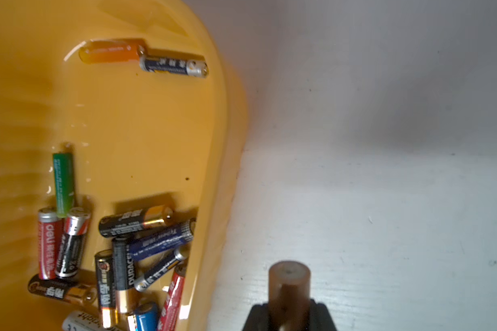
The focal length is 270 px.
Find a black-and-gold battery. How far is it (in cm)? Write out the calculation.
Location: (105, 273)
Endpoints: (103, 250), (109, 327)
Span in the image = √((109 − 103)² + (327 − 250)²) = 77 px
Physical span ≈ 5.0 cm
Depth = focal length × physical span / span in the image = 270 × 5.0 / 77 = 17.5 cm
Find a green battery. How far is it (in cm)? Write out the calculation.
Location: (62, 159)
Endpoints: (62, 153), (65, 217)
Span in the image = √((65 − 62)² + (217 − 153)²) = 64 px
Physical span ≈ 4.2 cm
Depth = focal length × physical span / span in the image = 270 × 4.2 / 64 = 17.7 cm
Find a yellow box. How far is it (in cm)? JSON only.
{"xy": [8, 96], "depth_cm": 16.7}
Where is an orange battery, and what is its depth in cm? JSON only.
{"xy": [119, 49], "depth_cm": 17.1}
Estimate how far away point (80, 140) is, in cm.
18.9
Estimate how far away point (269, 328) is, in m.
0.085
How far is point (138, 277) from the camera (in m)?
0.186
